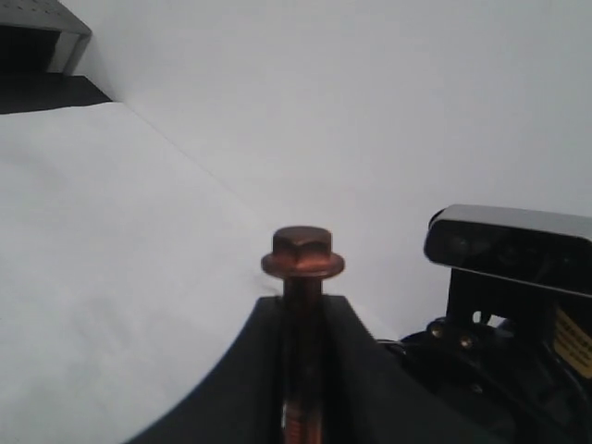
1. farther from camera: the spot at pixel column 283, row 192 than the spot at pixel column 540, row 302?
yes
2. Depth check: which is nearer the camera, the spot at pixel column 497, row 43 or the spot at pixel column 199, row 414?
spot at pixel column 199, row 414
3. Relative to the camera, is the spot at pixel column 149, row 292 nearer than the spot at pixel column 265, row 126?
yes
